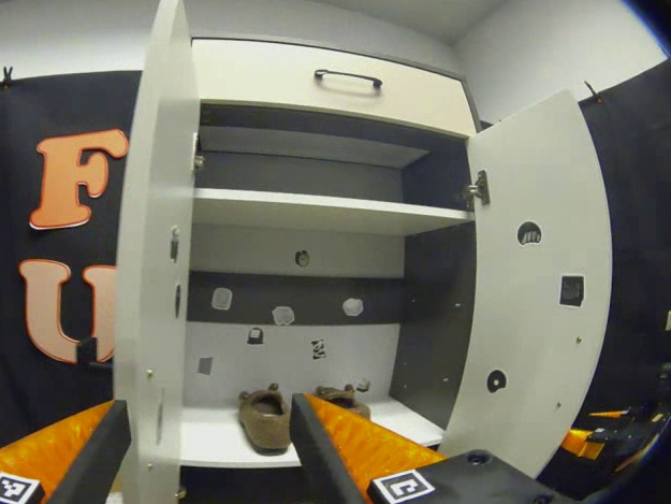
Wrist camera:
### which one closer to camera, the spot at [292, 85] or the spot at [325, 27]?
spot at [292, 85]

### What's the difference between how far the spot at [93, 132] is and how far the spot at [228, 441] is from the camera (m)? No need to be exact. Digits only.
0.17

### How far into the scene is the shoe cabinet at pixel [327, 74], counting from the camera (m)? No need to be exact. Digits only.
0.49

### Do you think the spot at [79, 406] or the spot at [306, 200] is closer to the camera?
spot at [306, 200]

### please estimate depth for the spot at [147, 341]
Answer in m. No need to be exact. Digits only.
0.20

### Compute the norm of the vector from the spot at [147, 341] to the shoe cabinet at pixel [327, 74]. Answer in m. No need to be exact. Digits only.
0.51

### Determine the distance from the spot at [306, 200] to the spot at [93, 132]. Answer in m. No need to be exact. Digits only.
0.69

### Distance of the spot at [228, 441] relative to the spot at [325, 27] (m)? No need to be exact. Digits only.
2.06

